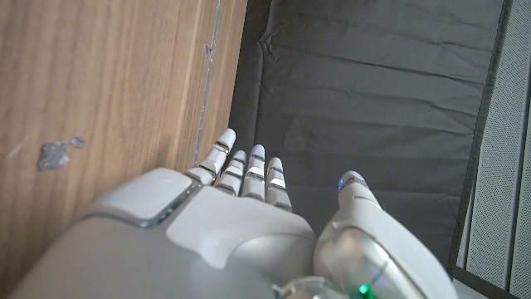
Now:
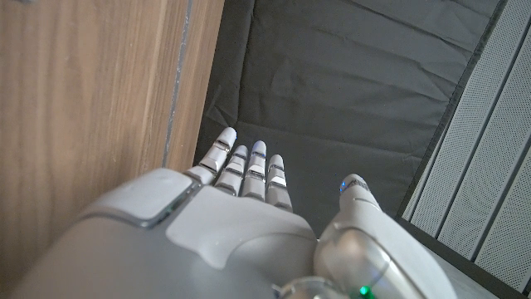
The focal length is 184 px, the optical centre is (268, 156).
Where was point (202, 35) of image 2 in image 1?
[217, 113]
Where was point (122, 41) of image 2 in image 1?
[144, 154]
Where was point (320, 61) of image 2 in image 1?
[329, 114]
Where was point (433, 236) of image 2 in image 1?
[502, 288]
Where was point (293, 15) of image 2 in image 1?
[297, 80]
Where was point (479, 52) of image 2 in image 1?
[492, 83]
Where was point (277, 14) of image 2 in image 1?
[283, 81]
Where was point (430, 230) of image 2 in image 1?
[494, 281]
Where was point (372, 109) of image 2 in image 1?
[390, 152]
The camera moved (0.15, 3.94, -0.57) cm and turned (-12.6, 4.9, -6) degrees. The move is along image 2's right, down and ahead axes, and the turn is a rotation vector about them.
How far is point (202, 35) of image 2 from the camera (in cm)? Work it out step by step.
Same point in image 1: (217, 113)
Lens distortion: small, but non-square pixels can throw off triangulation
Depth by eye ≈ 35.9 cm
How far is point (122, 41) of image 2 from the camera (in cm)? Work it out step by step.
Same point in image 1: (144, 154)
Lens distortion: small, but non-square pixels can throw off triangulation
Depth by eye ≈ 14.7 cm
